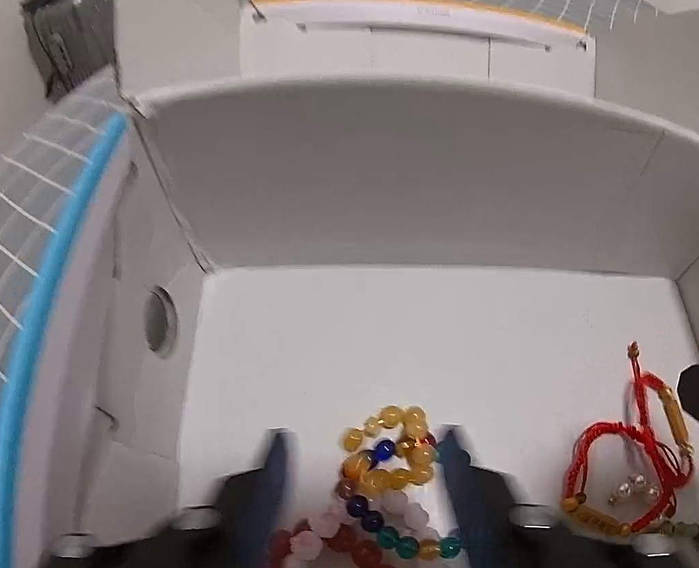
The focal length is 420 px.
(1) Can you tell how far the surface at column 674, row 283 is from the camera? Give it in centimeters.
Solution: 23.9 cm
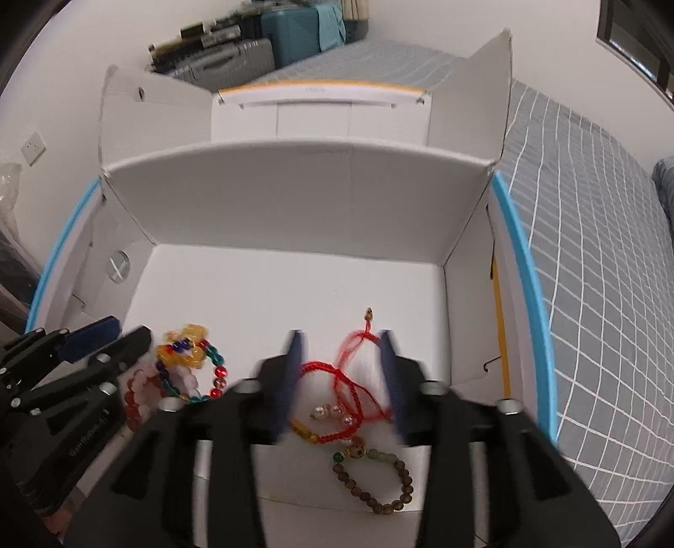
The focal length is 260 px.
(2) Can you tell how far the surface at column 249, row 404 is from the camera? Give it in centimeters.
Solution: 7.0 cm
